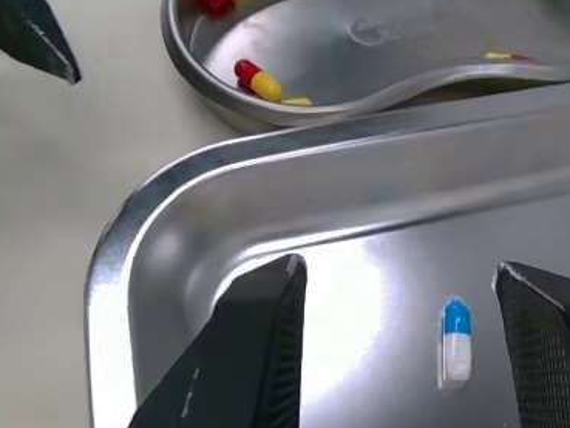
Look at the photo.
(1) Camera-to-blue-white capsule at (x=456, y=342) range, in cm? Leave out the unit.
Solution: 16.2
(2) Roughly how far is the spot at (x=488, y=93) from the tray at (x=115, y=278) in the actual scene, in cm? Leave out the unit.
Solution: 12.9
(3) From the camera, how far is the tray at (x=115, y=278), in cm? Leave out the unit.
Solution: 15.7
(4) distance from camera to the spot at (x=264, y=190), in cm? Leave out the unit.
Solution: 18.6
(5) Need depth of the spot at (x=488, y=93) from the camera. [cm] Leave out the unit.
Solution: 19.5
